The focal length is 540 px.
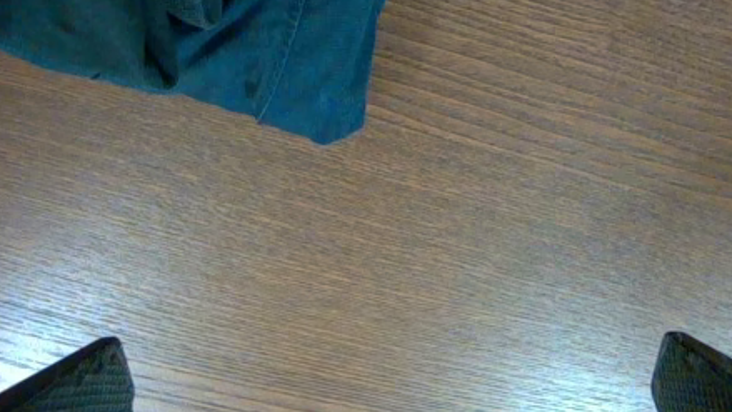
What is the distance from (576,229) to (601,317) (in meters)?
0.05

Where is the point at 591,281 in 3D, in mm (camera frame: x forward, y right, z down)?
(240, 102, 34)

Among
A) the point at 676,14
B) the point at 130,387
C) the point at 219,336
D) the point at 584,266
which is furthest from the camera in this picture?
the point at 219,336

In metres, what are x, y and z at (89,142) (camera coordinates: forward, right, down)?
(0.240, -0.120, -0.028)

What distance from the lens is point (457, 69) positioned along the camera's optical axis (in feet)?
0.71

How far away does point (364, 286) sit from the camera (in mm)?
250

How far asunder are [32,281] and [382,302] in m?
0.17

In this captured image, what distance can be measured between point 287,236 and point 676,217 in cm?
17.1

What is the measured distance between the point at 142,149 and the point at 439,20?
0.453ft

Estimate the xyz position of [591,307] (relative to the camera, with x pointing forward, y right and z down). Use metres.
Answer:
(0.244, 0.103, 0.046)

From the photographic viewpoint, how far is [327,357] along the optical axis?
0.864ft

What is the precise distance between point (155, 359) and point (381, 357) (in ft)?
0.36

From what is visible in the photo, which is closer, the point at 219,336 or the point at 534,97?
the point at 534,97

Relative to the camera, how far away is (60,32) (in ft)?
0.54

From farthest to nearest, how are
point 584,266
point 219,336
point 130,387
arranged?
point 219,336, point 584,266, point 130,387

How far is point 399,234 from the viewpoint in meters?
0.24

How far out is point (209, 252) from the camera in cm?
25.2

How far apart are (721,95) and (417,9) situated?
0.13m

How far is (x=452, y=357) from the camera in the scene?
0.846ft

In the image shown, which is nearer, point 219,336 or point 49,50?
point 49,50

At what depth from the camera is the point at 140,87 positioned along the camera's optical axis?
17.4 centimetres

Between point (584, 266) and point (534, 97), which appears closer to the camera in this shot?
point (534, 97)

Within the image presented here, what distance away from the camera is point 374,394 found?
268 mm
